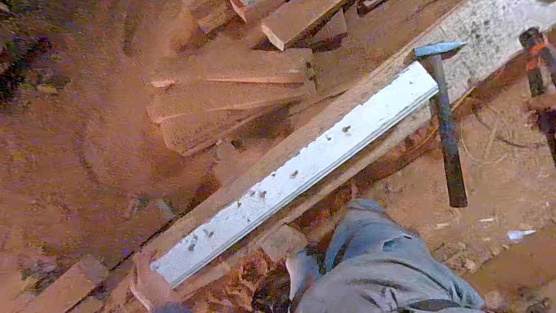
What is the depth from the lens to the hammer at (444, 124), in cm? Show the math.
Edge pixels: (451, 41), (452, 207)
True span parallel to the image plane: about 30.8 cm
Span in the image = sqrt((452 - 451)^2 + (207 - 41)^2) = 166 px
Focal length: about 280 px
Distance = focal length * true span / span in the image = 280 * 30.8 / 166 = 52.0 cm
